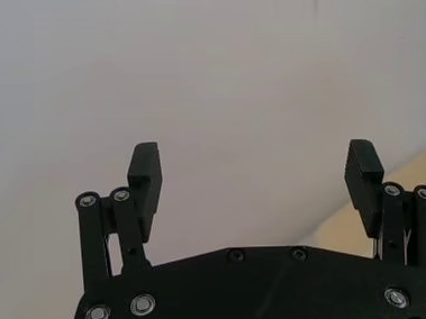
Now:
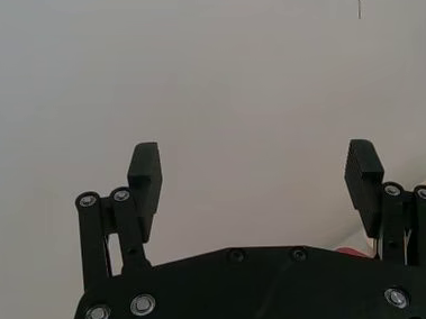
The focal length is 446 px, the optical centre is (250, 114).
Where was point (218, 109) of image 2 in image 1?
[163, 104]
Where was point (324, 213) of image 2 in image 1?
[275, 216]
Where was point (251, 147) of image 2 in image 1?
[198, 146]
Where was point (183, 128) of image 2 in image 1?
[123, 124]
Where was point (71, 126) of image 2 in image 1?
out of view
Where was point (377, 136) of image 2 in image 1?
[331, 136]
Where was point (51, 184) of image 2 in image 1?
out of view
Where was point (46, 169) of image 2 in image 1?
out of view
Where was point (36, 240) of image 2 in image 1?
out of view
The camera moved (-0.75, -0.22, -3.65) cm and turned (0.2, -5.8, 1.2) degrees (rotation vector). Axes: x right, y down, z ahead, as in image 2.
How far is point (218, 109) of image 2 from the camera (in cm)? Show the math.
Match in image 1: (163, 104)
Lens distortion: small
Without the rotation = (163, 104) rotated by (-0.2, 5.8, -1.2) degrees = (209, 107)
Parallax in x = 209 - 218 = -9 px, too small to triangulate
Depth by eye ~ 52.2 cm
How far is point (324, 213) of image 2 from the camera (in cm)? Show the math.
Match in image 1: (275, 216)
Lens distortion: small
Without the rotation = (275, 216) rotated by (-0.2, 5.8, -1.2) degrees = (323, 218)
Parallax in y = 218 - 213 = 5 px, too small to triangulate
Depth by eye ~ 63.6 cm
